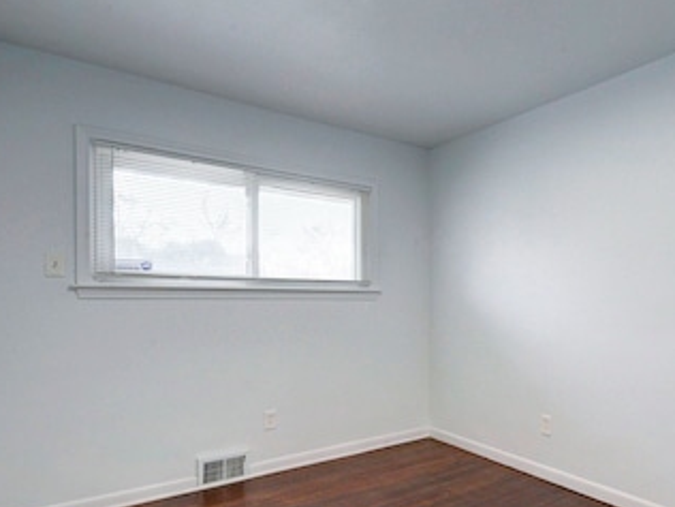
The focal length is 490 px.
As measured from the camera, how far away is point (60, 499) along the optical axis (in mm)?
2866

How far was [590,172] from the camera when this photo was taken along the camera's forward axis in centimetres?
273

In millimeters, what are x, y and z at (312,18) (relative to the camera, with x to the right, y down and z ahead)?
(-64, -1037, 2423)

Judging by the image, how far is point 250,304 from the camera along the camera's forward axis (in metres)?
3.44

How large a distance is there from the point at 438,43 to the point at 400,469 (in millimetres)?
2604

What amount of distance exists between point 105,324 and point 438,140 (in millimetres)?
2613

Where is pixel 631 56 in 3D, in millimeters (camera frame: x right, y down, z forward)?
(1537, -1028, 2407)

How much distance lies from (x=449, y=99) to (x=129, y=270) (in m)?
2.16

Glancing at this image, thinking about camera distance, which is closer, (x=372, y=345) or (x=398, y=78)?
(x=398, y=78)

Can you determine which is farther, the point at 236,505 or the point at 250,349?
the point at 250,349

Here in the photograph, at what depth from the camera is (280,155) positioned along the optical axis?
3608mm

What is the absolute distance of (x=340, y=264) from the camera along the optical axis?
3868mm

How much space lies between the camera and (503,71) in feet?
8.96

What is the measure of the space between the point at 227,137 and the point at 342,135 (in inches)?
32.9

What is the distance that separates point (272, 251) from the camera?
3605 millimetres

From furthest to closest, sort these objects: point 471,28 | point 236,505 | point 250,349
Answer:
1. point 250,349
2. point 236,505
3. point 471,28

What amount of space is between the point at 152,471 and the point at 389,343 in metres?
1.77

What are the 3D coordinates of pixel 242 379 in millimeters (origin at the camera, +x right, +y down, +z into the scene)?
(-566, 832, 3346)

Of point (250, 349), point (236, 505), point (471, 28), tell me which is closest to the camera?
point (471, 28)

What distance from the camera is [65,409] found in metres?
2.93

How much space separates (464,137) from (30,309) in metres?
2.92

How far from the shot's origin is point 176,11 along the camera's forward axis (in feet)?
8.26

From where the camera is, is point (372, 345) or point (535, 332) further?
point (372, 345)
